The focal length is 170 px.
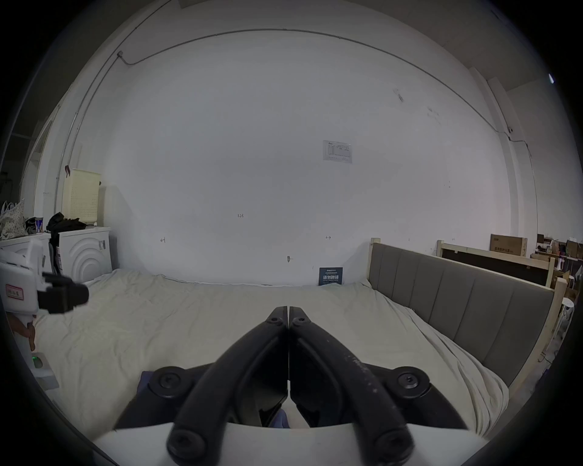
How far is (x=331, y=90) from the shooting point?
111.5cm

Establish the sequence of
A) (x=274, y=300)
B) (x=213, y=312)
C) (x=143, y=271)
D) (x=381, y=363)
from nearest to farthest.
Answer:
(x=381, y=363)
(x=213, y=312)
(x=274, y=300)
(x=143, y=271)

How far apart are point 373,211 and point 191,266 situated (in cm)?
143.2

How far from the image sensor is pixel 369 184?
1.20 m

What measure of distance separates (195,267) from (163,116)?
1367 mm

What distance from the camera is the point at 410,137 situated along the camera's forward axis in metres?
1.20

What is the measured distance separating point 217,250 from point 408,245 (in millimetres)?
1532

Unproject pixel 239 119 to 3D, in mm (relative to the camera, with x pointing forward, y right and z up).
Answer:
(1081, -397, 863)

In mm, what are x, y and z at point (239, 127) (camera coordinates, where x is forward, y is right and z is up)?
(1087, -385, 788)

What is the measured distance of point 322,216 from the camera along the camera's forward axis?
1.18m

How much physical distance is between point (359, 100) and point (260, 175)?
1.11 metres

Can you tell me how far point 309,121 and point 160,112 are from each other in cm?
135.5

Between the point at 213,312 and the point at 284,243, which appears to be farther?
the point at 284,243

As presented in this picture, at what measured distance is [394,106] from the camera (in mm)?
1168

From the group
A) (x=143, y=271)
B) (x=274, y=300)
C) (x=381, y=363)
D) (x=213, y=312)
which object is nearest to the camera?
(x=381, y=363)

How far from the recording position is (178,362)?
34.6cm

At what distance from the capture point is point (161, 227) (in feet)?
3.57

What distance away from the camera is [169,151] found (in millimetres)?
1050

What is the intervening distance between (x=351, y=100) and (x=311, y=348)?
5.519 feet

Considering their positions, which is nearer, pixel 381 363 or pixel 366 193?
pixel 381 363

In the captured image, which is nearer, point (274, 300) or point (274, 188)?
point (274, 300)

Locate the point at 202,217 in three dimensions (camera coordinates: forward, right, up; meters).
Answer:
(1.114, -0.634, 0.114)

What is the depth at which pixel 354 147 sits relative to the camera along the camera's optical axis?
45.98 inches
